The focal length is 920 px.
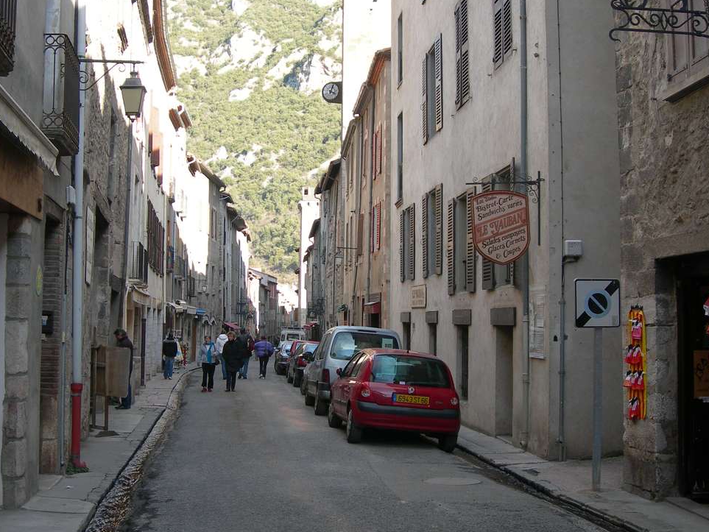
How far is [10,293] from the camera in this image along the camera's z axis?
8.51 m

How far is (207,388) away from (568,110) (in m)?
16.3

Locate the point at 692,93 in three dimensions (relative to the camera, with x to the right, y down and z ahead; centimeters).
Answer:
(319, -163, 876)

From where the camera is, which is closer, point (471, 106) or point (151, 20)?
point (471, 106)

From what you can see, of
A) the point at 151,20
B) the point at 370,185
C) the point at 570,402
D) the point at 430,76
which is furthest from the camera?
the point at 370,185

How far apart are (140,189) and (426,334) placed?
30.2 ft

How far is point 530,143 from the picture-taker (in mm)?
13946

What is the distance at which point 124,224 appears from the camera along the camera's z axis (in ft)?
67.7

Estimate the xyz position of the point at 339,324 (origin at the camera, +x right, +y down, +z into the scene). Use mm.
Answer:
(-746, 2787, 43909)

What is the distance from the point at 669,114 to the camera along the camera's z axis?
923 cm

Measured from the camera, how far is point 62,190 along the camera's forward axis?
10.9 metres

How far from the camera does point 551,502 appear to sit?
32.4ft

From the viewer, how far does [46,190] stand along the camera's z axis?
9.74m

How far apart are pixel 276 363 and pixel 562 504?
32.2 meters

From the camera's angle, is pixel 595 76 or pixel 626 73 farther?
pixel 595 76

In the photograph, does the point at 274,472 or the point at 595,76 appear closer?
the point at 274,472

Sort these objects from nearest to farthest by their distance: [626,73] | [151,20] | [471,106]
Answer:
1. [626,73]
2. [471,106]
3. [151,20]

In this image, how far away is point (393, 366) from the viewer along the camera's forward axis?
14.3 m

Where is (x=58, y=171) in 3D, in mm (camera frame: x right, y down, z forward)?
(-3217, -1032, 9827)

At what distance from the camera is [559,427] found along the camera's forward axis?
12726 millimetres

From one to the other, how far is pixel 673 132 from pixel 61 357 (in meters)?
7.21

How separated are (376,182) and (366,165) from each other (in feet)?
9.83

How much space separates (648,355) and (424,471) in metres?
3.30
